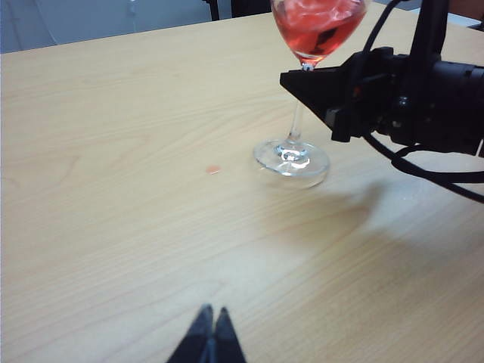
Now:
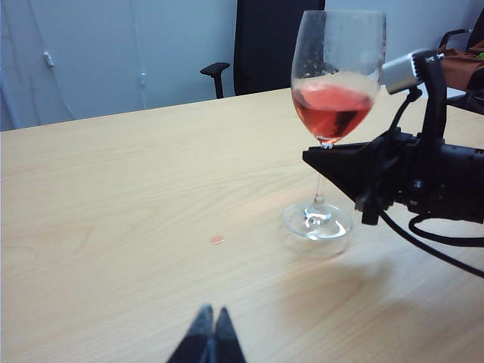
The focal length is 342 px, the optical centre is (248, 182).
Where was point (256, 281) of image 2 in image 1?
[255, 212]
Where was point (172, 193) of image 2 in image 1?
[163, 122]
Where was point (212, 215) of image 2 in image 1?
[208, 144]
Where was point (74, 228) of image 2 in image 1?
[57, 157]
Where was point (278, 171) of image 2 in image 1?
[280, 98]
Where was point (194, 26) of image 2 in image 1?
out of view
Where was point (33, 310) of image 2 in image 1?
[15, 242]
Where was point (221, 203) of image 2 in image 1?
[217, 132]
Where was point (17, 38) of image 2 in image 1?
out of view
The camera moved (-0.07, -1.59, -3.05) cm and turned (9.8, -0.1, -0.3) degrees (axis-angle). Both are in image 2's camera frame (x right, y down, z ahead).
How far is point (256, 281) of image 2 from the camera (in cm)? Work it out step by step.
Match in image 1: (255, 212)
Lens distortion: small
Without the rotation = (255, 212) rotated by (-9.8, 0.1, 0.3) degrees = (256, 272)
Shift in y = 272 - 281 = -9 px, too small to triangulate
Depth ~ 30.7 cm
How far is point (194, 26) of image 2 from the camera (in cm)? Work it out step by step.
Match in image 1: out of view, so can't triangulate
Depth ~ 181.5 cm
